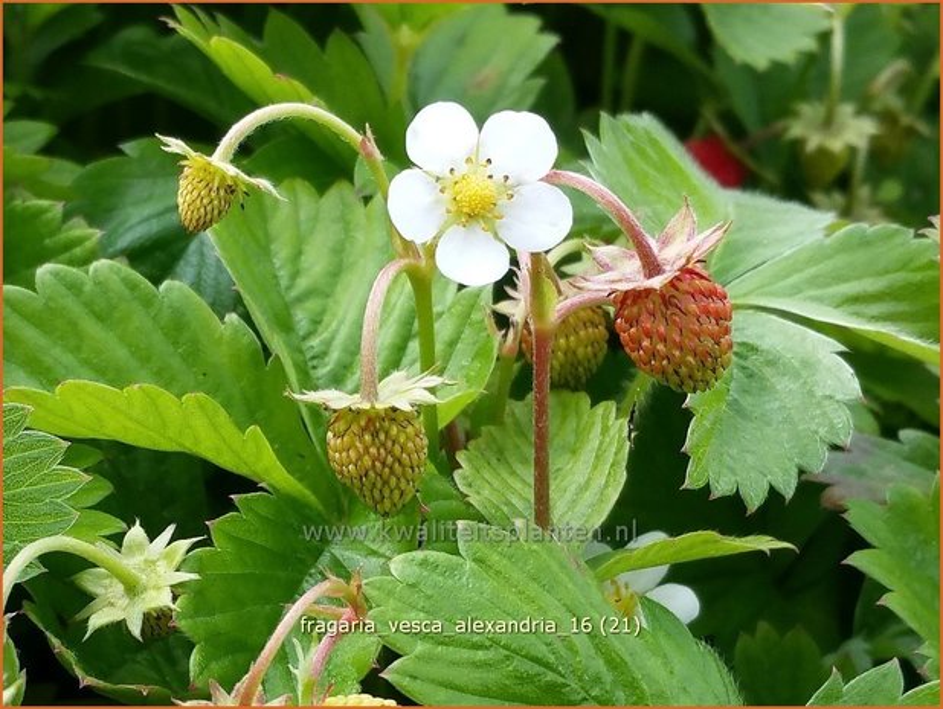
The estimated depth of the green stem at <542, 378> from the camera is 0.201 m.
